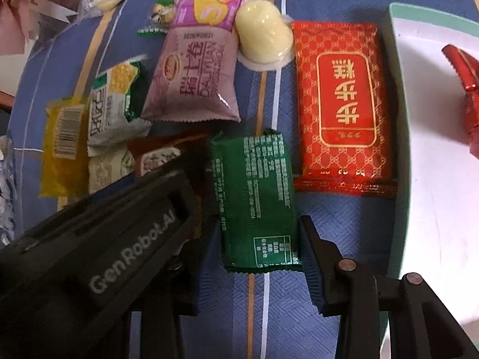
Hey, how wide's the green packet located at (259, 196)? 37mm
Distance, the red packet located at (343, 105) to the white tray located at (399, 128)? 34mm
